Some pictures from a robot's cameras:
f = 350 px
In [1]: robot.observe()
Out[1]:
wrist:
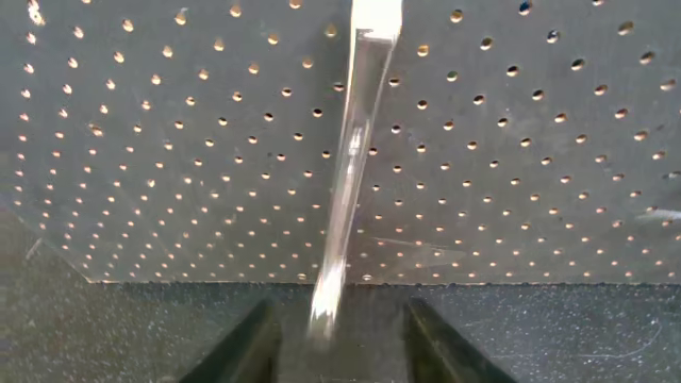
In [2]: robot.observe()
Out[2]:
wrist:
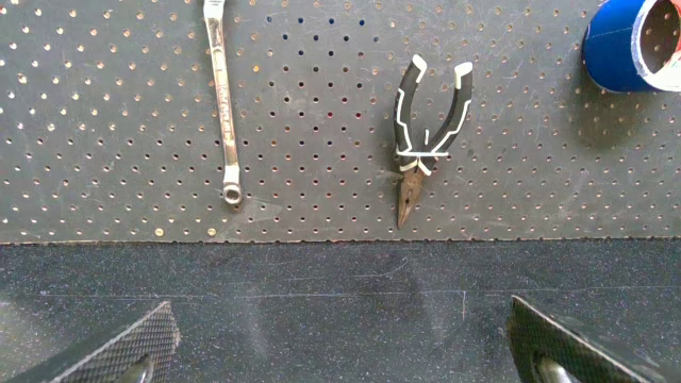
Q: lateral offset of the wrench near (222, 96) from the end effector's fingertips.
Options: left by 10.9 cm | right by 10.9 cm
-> left by 10.9 cm
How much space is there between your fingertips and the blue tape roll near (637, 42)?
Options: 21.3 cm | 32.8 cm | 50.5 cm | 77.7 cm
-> 32.8 cm
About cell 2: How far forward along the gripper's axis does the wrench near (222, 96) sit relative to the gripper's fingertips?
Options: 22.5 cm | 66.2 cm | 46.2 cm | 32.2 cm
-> 22.5 cm
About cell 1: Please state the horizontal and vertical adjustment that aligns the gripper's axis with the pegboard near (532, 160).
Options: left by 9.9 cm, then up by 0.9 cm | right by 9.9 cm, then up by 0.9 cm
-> right by 9.9 cm, then up by 0.9 cm
